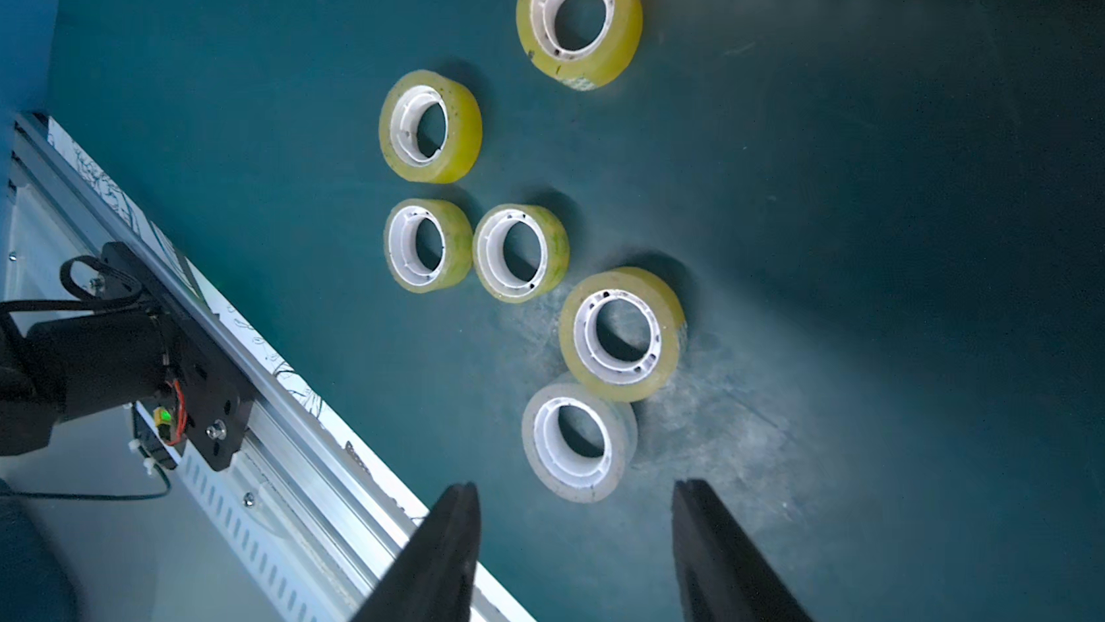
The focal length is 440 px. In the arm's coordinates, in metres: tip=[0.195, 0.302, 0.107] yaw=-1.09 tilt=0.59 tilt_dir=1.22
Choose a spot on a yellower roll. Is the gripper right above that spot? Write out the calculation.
Yellower roll: pixel (622, 334)
Where the gripper would land: (663, 394)
Offset right in the picture ≈ -0.018 m
Offset up in the picture ≈ 0.022 m
Picture right, in the arm's axes = (cos(yaw), sin(yaw)) = (cos(-1.09), sin(-1.09)) = (0.462, -0.887)
Picture up, in the arm's axes = (-sin(yaw), cos(yaw)) = (0.887, 0.462)
Move = offset right × picture right + offset up × picture up = -0.018 × (0.462, -0.887) + 0.022 × (0.887, 0.462) = (0.011, 0.026) m
Target = tip + move = (0.195, 0.302) + (0.011, 0.026) = (0.206, 0.328) m
Length of the move = √(0.011² + 0.026²) = 0.028 m
Lined up (within 0.02 m)? 0.028 ≥ 0.02, so no
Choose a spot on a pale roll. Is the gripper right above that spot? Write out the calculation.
Pale roll: pixel (579, 440)
Where the gripper would land: (663, 394)
Offset right in the picture ≈ -0.038 m
Offset up in the picture ≈ -0.024 m
Picture right, in the arm's axes = (cos(yaw), sin(yaw)) = (cos(-1.09), sin(-1.09)) = (0.462, -0.887)
Picture up, in the arm's axes = (-sin(yaw), cos(yaw)) = (0.887, 0.462)
Move = offset right × picture right + offset up × picture up = -0.038 × (0.462, -0.887) + (-0.024) × (0.887, 0.462) = (-0.039, 0.023) m
Target = tip + move = (0.195, 0.302) + (-0.039, 0.023) = (0.156, 0.325) m
Length of the move = √((-0.039)² + 0.023²) = 0.045 m
Lined up (within 0.02 m)? 0.045 ≥ 0.02, so no
